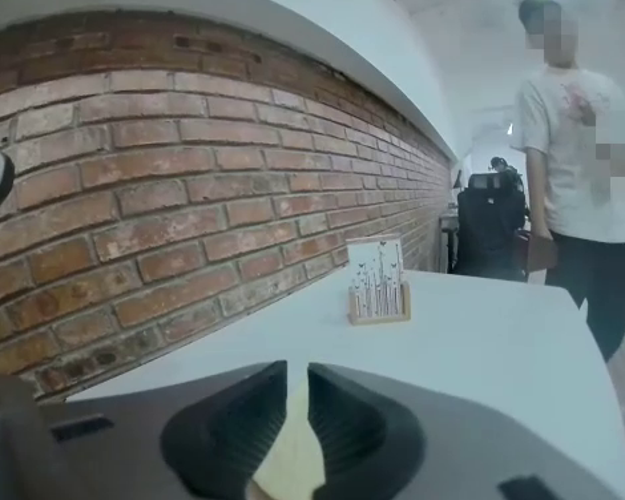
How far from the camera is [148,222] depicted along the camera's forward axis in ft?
0.90

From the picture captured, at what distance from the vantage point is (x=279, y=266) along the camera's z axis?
1.550ft

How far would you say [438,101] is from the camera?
1.37m

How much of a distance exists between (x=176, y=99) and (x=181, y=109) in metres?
0.03

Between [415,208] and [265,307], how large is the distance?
3.752 feet

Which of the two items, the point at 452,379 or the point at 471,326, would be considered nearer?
the point at 452,379

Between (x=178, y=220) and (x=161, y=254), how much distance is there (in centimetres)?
6.7

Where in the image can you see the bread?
(283, 476)

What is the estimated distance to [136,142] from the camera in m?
0.25

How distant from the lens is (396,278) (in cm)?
32.0

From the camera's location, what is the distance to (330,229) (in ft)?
1.97

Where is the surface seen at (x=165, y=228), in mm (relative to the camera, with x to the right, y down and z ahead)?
(-250, -42, 297)

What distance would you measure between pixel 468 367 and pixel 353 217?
0.56 metres

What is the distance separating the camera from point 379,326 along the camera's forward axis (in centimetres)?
31.1

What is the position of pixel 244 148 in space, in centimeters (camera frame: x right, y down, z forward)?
(-14.4, -22.0, 39.7)

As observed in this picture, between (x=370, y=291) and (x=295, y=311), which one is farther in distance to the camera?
(x=295, y=311)

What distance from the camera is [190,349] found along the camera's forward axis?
30.0 centimetres

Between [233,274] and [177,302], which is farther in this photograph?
[233,274]

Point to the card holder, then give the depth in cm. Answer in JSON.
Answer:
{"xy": [378, 283], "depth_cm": 32.5}
